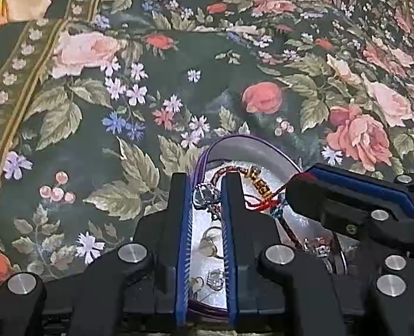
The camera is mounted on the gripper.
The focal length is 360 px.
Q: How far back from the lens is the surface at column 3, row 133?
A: 18.8 cm.
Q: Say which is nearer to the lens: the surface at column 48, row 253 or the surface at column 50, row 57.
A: The surface at column 48, row 253.
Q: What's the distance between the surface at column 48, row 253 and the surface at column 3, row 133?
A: 8.0 cm.
